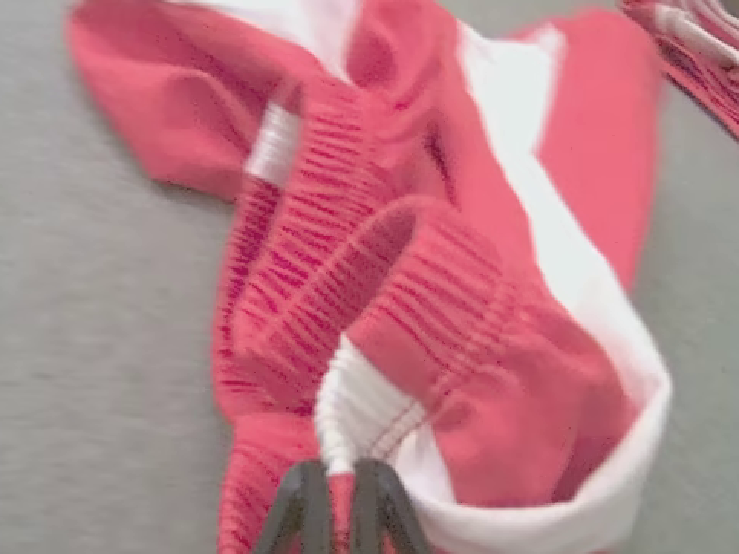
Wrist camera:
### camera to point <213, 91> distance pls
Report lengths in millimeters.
236 millimeters

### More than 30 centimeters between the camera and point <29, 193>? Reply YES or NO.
NO

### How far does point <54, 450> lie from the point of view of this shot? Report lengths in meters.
0.159 meters

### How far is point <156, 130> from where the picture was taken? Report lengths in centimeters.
23.3 centimeters

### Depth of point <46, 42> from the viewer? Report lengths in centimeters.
27.7 centimeters

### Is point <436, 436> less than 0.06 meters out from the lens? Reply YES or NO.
NO

